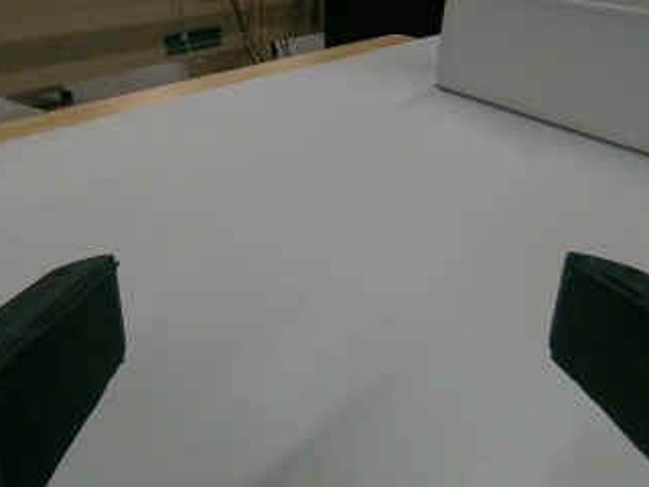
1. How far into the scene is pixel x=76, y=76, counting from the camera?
1274 mm.
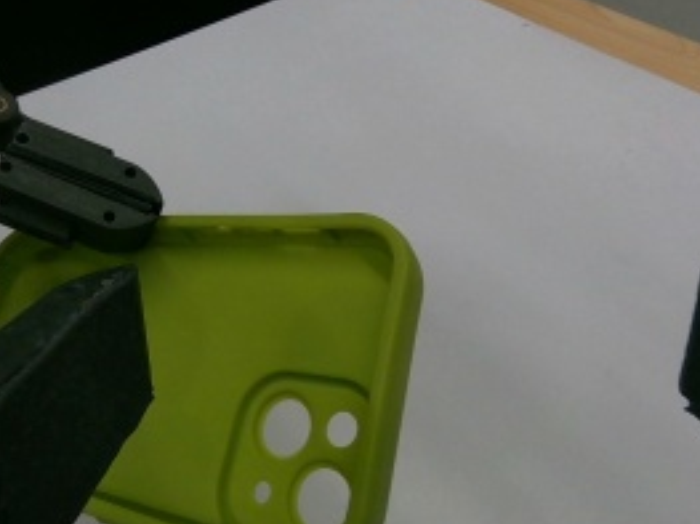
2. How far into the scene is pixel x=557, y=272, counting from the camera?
292 mm.
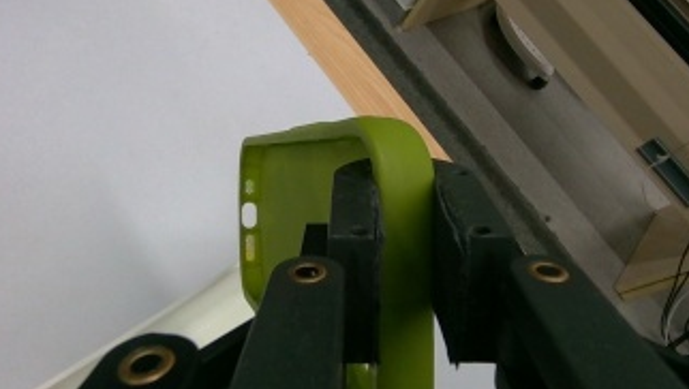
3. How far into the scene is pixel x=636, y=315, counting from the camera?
1472 mm.
